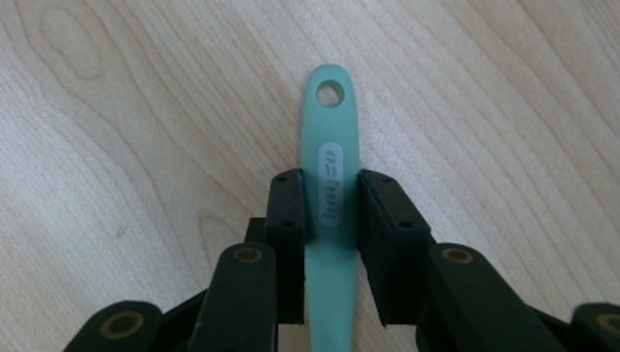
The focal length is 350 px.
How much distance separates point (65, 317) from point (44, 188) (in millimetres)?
43

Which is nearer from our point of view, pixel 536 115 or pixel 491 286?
pixel 491 286

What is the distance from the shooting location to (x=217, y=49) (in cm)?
10.5

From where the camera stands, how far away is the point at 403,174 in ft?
0.363

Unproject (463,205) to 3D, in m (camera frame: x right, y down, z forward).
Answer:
(0.048, 0.009, 0.112)

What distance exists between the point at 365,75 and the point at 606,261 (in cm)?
9.8

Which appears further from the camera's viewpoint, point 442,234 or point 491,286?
point 442,234

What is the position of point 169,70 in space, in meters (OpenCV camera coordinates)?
(-0.043, -0.032, 0.106)

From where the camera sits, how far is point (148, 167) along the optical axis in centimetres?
10.8

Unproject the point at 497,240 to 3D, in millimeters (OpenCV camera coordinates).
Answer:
(60, 21, 113)

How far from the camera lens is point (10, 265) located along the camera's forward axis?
111mm

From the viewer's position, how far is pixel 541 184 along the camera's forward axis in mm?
112

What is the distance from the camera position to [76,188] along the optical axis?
108mm

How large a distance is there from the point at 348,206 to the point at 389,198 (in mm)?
14

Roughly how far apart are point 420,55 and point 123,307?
0.329 feet

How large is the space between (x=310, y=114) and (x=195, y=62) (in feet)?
0.134

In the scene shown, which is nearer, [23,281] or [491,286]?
[491,286]

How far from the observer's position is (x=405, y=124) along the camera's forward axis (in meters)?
0.109

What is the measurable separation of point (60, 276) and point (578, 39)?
0.585 feet

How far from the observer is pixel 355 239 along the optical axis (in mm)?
93

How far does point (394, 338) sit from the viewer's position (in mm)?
116
